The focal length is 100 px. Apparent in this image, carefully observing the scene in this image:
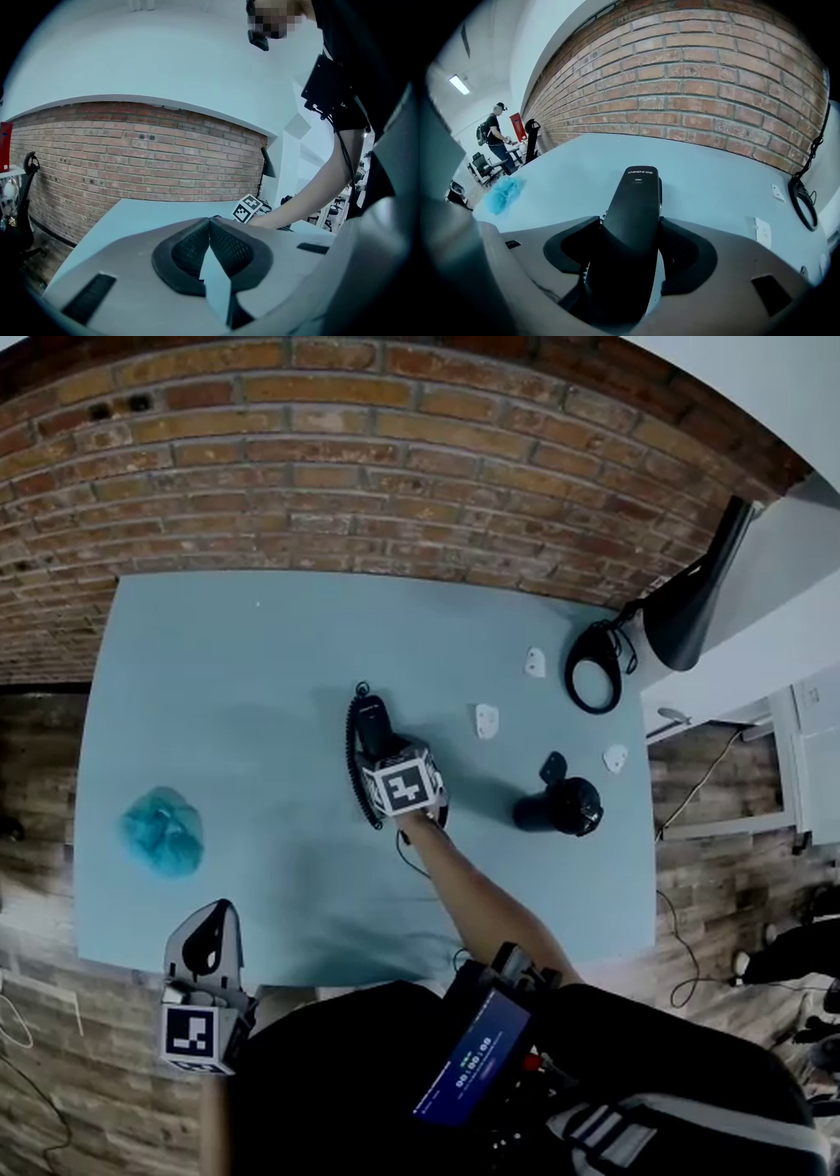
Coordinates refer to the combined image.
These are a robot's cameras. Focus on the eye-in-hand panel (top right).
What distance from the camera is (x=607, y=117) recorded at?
0.50 m

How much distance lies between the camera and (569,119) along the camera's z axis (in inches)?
28.00

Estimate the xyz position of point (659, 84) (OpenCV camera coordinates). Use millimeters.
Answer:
(110, -309, 299)

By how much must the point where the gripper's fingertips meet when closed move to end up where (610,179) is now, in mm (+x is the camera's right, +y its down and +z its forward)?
(-40, -23, 133)

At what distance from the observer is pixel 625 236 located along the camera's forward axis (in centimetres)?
8.8

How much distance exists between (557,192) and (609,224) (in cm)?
20.0

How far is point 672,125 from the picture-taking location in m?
0.36

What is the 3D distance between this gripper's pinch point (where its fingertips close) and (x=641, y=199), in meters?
0.03

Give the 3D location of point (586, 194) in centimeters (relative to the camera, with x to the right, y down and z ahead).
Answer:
(-9.6, 6.0, 20.7)

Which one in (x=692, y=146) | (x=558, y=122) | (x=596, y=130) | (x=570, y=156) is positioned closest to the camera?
(x=692, y=146)

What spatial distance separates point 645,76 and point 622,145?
11.43 inches

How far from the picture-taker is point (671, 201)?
0.17m

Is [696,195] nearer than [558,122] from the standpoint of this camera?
Yes

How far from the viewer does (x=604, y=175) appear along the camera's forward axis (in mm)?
255

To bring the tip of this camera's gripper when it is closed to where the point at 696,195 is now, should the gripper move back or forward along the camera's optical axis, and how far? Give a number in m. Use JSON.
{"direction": "forward", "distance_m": 0.066}

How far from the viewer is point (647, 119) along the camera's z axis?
0.40 m

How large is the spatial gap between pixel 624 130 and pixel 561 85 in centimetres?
67.3

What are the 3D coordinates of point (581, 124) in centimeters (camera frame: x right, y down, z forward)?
(-35.2, -31.6, 65.5)

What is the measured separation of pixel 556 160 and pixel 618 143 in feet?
0.91

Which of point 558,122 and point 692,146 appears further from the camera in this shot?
point 558,122

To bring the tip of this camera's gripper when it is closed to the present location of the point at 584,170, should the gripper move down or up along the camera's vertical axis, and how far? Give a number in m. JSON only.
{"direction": "up", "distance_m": 0.044}

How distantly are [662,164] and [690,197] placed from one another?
0.12 meters

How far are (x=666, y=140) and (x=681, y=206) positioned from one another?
307mm

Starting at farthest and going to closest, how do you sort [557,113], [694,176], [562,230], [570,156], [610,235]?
[557,113], [570,156], [694,176], [610,235], [562,230]

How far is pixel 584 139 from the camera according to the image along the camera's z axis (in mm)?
541

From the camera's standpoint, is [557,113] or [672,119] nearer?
[672,119]

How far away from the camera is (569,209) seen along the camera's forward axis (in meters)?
0.18
